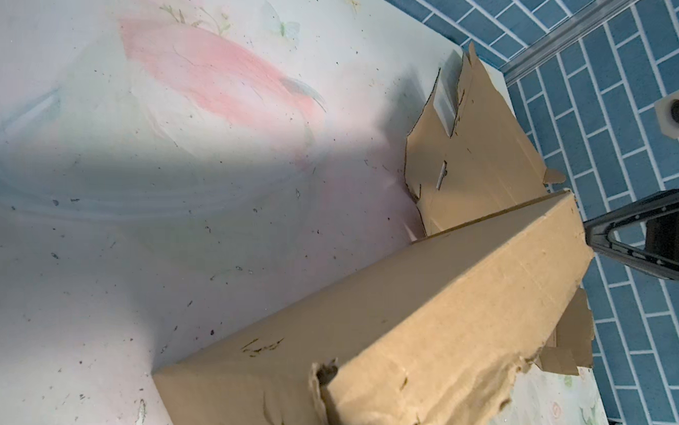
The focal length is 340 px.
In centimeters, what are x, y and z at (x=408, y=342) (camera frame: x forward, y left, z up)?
(10.4, -2.2, -3.9)

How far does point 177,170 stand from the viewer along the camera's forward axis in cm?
25.2

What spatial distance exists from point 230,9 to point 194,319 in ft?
0.868

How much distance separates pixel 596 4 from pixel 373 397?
0.891m

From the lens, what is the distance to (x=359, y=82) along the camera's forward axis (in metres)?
0.435

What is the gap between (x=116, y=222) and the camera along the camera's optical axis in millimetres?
215

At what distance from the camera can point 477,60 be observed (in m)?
0.704

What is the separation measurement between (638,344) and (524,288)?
710mm

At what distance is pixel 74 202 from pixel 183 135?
8.6 cm

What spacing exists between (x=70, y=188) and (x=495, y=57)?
0.835 m

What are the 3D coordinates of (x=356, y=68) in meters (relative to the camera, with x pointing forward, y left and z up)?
(0.441, -0.020, 0.156)

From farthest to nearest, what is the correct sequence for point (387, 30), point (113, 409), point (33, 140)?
point (387, 30) > point (33, 140) > point (113, 409)

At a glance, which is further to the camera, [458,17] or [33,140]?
[458,17]

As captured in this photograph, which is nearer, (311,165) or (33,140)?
(33,140)

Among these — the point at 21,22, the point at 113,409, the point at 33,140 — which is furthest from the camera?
the point at 21,22

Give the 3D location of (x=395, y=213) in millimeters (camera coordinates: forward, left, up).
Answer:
(397, -64, -4)

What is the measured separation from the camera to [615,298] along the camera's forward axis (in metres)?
0.677

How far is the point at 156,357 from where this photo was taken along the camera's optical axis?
0.200 meters

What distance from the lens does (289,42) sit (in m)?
0.379

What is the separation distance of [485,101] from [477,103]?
1.45 inches

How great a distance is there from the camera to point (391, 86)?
477mm

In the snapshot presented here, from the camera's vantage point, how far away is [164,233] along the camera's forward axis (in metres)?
0.231

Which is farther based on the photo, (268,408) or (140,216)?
(140,216)
